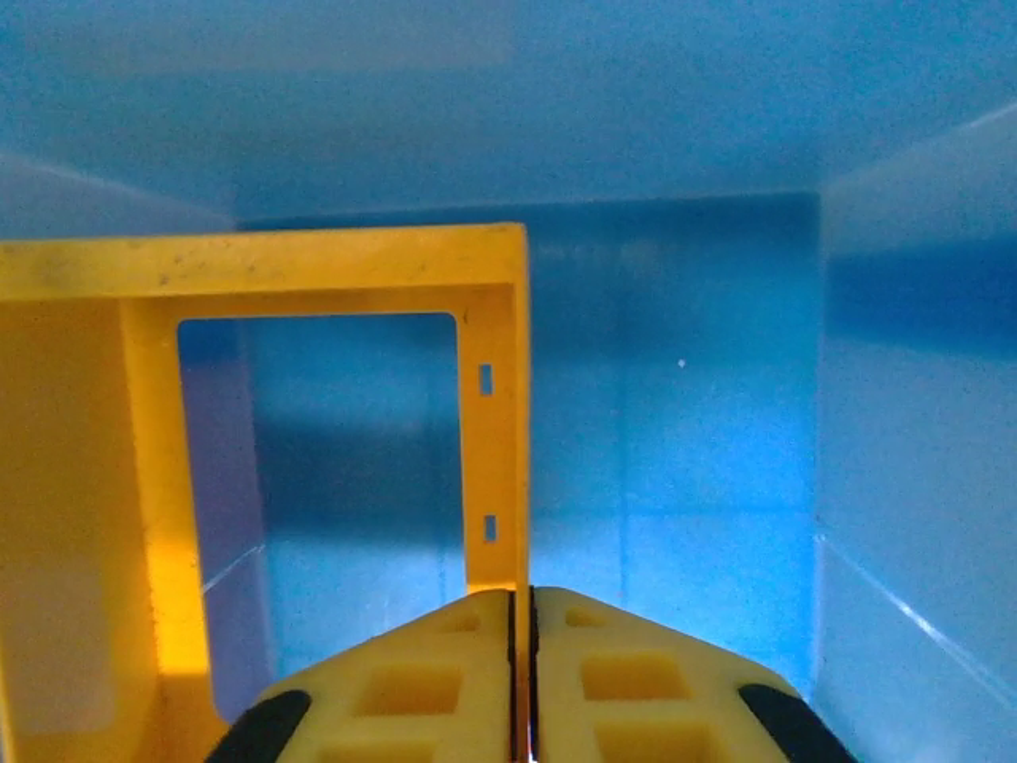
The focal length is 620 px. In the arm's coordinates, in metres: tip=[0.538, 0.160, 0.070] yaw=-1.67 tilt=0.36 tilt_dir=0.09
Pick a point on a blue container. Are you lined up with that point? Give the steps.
Blue container: pixel (684, 447)
Going straight down, the gripper lands at: (532, 522)
Offset right in the picture ≈ 0.033 m
Offset up in the picture ≈ 0.017 m
Picture right, in the arm's axes = (cos(yaw), sin(yaw)) = (cos(-1.67), sin(-1.67)) = (-0.099, -0.995)
Picture up, in the arm's axes = (-sin(yaw), cos(yaw)) = (0.995, -0.099)
Move = offset right × picture right + offset up × picture up = 0.033 × (-0.099, -0.995) + 0.017 × (0.995, -0.099) = (0.014, -0.035) m
Target = tip + move = (0.538, 0.160) + (0.014, -0.035) = (0.552, 0.125) m
Length of the move = √(0.014² + (-0.035)²) = 0.038 m
Lined up (within 0.02 m)? 0.038 ≥ 0.02, so no
